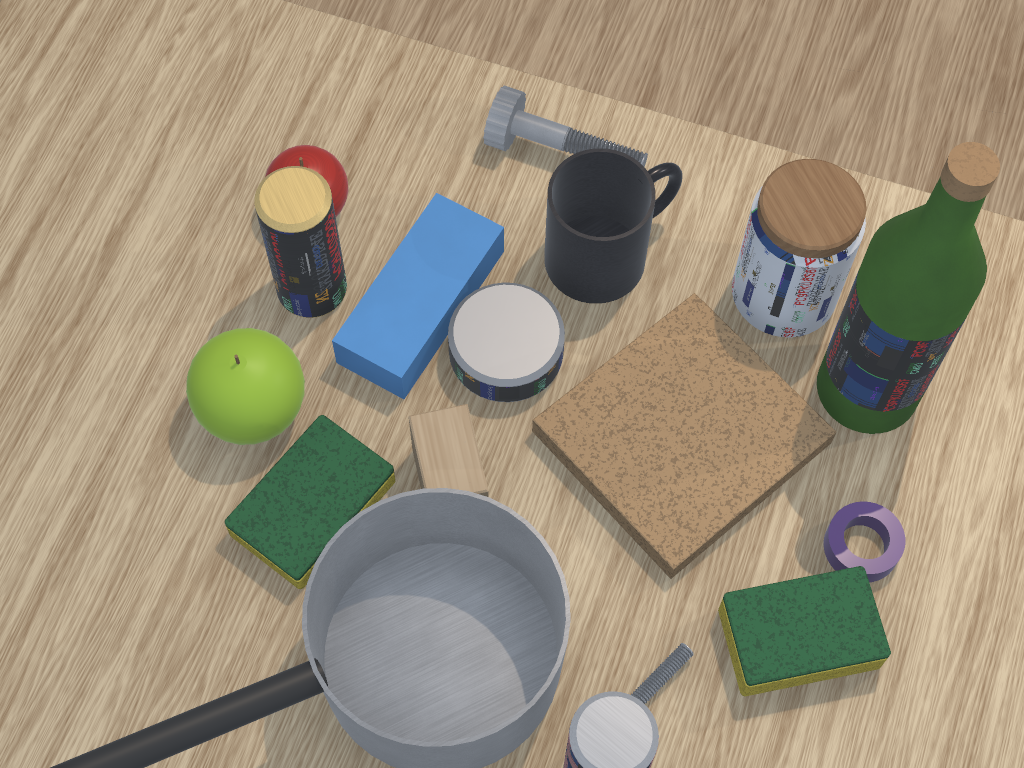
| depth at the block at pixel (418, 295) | 121.2 centimetres |
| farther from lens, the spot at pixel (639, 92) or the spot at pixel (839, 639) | the spot at pixel (639, 92) |
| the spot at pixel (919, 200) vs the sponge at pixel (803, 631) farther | the spot at pixel (919, 200) |
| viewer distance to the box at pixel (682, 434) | 118.2 centimetres |
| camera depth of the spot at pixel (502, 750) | 108.2 centimetres |
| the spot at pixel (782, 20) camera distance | 213.5 centimetres |
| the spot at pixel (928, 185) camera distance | 203.1 centimetres |
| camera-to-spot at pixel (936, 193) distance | 97.8 centimetres |
